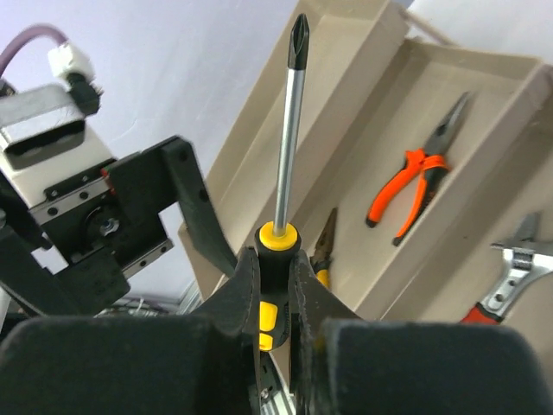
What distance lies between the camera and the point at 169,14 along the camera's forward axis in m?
0.526

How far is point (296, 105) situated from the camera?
10.2cm

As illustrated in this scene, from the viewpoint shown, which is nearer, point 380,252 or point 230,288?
point 230,288

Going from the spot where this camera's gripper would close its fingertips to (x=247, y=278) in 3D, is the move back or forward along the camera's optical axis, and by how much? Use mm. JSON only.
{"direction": "back", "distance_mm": 47}

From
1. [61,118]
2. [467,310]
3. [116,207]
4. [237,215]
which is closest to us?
[61,118]

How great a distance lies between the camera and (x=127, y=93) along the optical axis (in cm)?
57.8

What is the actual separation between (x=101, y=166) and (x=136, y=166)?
0.021 meters

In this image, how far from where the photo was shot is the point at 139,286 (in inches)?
34.54

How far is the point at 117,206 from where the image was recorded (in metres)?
0.235

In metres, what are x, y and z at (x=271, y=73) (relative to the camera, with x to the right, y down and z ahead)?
(-0.011, -0.187, 0.458)

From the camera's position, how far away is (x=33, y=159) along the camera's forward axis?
188 mm

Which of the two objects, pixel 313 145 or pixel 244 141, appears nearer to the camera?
pixel 313 145

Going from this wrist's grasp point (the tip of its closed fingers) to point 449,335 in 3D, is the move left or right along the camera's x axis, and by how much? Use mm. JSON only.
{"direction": "right", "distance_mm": 18}

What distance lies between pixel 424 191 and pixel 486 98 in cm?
10.1

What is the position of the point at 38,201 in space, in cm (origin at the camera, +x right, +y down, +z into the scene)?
(-14.6, -0.6, 20.2)

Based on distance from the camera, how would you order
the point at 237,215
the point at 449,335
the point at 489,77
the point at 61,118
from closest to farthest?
1. the point at 449,335
2. the point at 61,118
3. the point at 489,77
4. the point at 237,215

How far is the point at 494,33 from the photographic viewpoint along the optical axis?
46.2 centimetres

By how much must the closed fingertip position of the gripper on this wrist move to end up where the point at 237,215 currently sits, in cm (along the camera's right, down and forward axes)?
(-5.9, -1.3, 32.9)

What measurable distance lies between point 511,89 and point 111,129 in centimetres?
59.6

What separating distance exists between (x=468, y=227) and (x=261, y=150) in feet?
0.942

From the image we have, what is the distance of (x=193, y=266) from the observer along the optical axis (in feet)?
1.484

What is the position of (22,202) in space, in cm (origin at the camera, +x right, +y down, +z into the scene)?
(-16.9, -0.6, 22.0)

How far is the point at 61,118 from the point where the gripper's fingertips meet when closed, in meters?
0.133

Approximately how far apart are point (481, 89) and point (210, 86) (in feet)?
1.493

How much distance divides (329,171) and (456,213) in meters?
0.158

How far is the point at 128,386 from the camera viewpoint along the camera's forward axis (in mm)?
31

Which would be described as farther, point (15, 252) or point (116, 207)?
point (116, 207)
